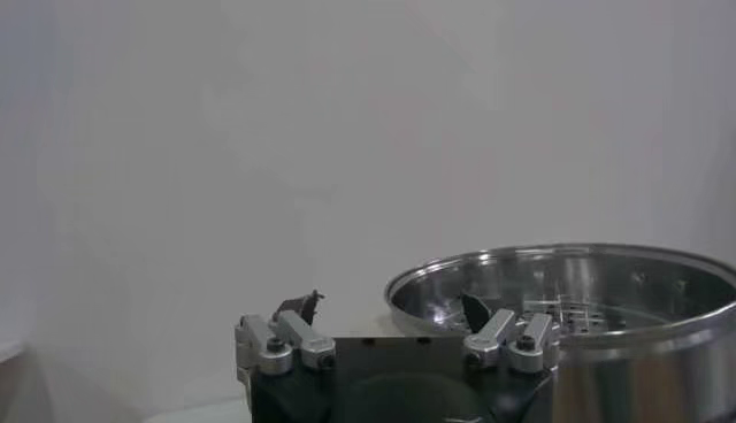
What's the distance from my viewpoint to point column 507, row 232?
68.5 centimetres
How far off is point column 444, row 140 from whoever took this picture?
65.1 centimetres
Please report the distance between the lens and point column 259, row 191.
63.5 centimetres
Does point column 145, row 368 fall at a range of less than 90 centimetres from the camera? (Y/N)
Y
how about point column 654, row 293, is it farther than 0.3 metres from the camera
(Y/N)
Y
